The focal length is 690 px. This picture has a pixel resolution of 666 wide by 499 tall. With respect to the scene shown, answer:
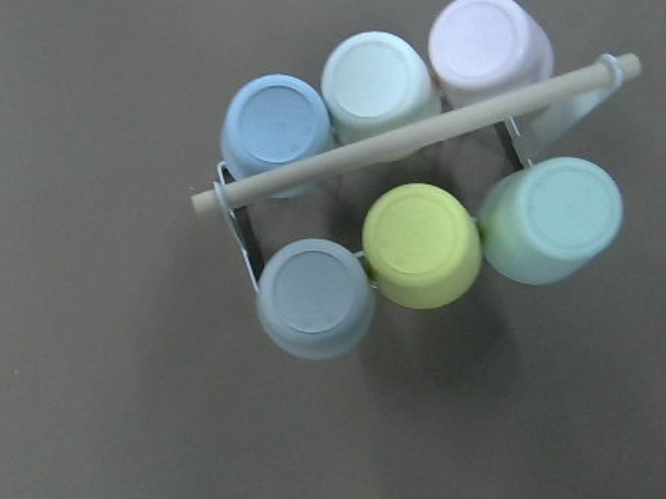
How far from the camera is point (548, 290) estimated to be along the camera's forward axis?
0.528m

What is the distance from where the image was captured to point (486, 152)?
1.669 feet

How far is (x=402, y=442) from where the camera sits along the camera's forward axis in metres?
0.516

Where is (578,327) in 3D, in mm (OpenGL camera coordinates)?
(183, -58, -529)

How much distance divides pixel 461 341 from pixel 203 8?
13.26 inches

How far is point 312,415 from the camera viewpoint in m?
0.517

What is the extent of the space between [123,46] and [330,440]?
35.2 centimetres

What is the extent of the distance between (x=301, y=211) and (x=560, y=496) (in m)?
0.278

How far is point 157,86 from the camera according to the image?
54.4cm

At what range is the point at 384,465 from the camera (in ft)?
1.689

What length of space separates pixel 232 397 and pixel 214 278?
0.091 meters

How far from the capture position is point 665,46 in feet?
1.828

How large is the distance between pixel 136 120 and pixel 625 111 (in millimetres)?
388

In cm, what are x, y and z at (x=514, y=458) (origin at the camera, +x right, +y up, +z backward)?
(13.2, -15.2, -51.7)

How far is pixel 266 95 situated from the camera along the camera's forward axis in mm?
356

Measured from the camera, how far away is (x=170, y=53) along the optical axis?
1.794ft

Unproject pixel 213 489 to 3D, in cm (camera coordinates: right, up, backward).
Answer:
(-8.8, -17.6, -51.2)

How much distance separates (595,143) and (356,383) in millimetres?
263
